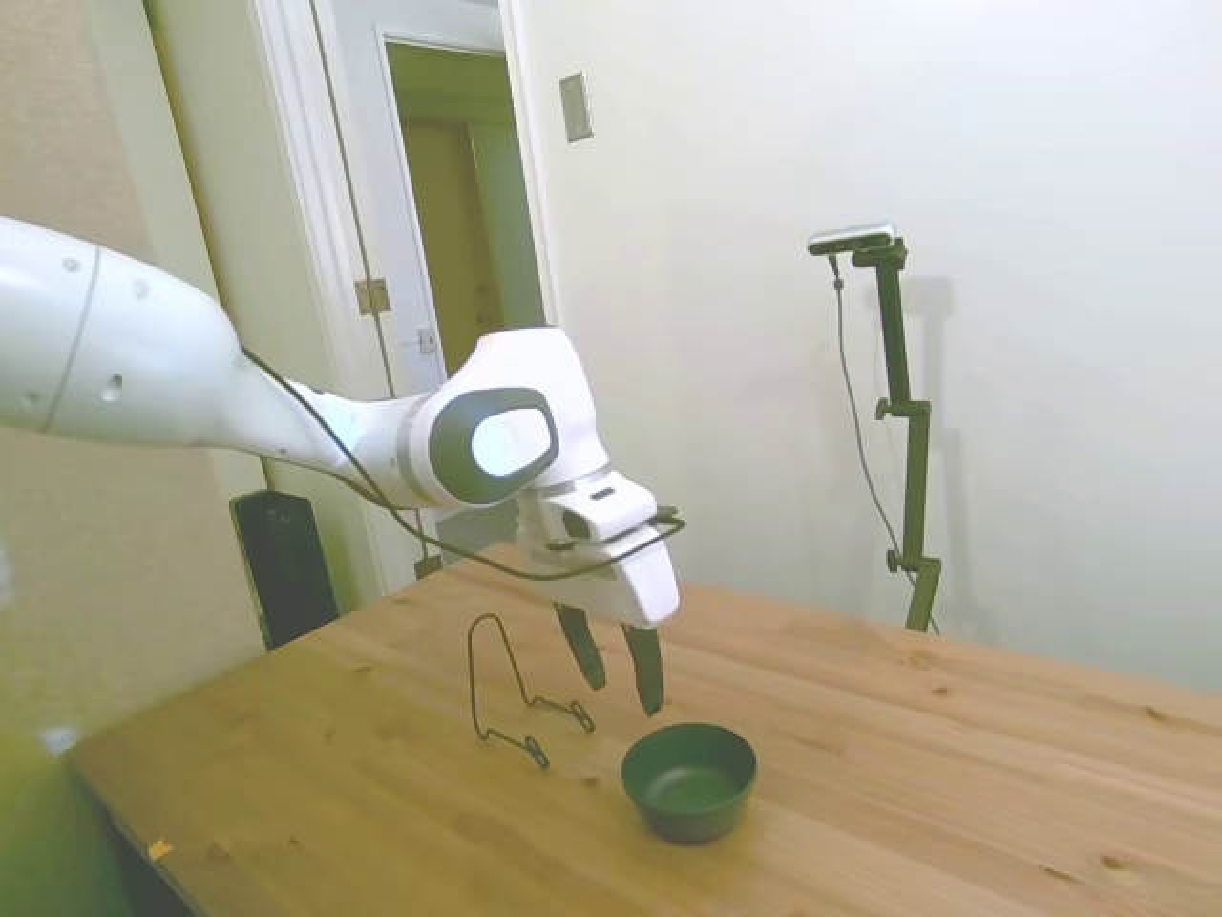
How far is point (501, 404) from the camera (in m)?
0.560
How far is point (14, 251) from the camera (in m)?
0.374
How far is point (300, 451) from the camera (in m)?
0.582
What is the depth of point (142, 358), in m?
0.404
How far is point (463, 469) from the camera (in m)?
0.545
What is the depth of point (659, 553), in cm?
60.6
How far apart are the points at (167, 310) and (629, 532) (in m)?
0.351
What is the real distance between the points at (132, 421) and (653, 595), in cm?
37.1
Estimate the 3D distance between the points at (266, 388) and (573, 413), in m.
0.232
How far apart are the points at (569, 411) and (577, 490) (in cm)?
6.5
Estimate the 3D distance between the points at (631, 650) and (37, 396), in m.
0.451
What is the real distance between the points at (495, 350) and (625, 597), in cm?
22.3
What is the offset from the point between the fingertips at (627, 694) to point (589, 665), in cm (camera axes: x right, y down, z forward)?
-3.6, -2.0, 2.4
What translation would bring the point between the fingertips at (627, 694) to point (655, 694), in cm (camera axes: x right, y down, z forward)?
2.4, -1.3, -4.3
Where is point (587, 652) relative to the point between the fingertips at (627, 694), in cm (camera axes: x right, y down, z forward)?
-3.8, -3.3, 2.3
